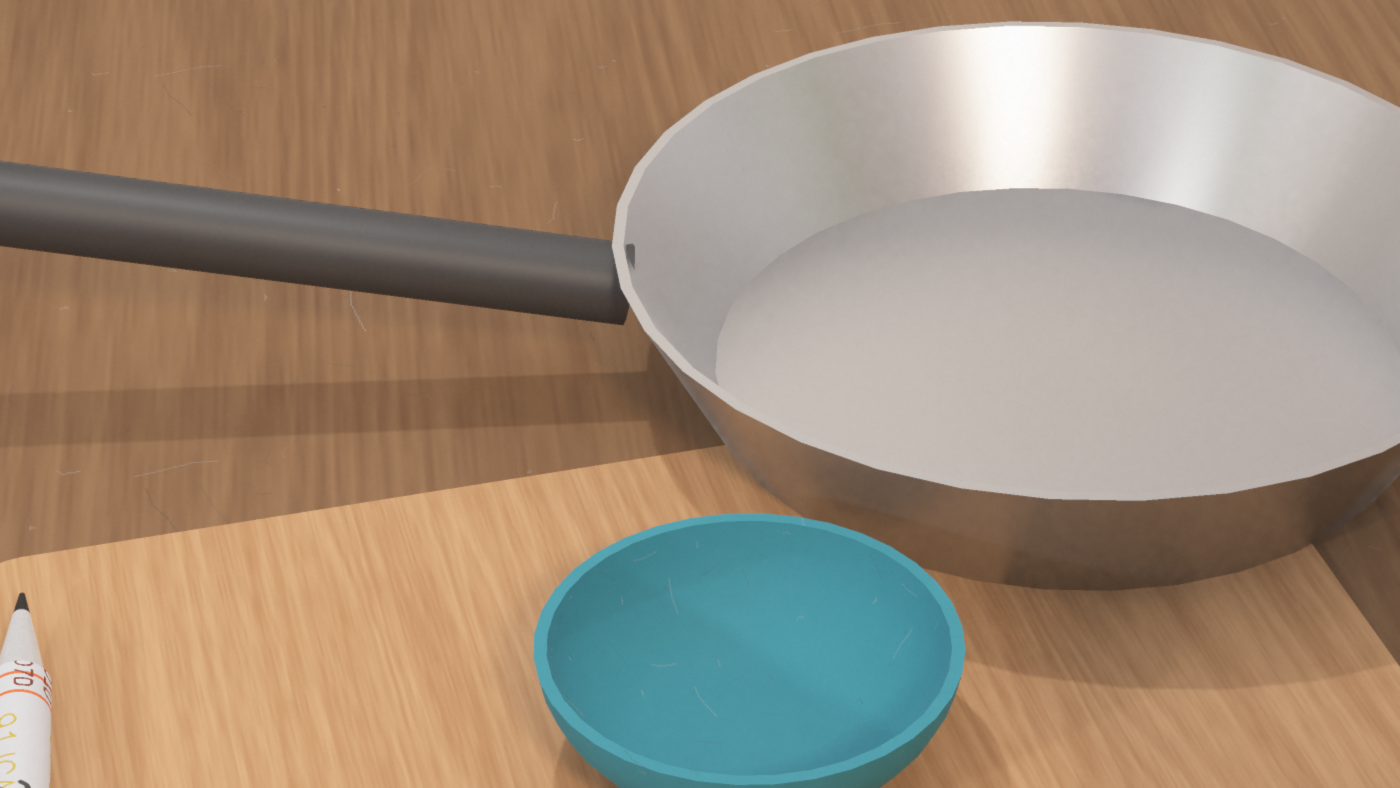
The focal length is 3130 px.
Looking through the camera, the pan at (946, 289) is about 34.6 inches away.
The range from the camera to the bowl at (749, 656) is 29.2 inches.
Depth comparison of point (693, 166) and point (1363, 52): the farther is point (1363, 52).
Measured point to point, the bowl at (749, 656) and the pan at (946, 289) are 6.8 inches apart.
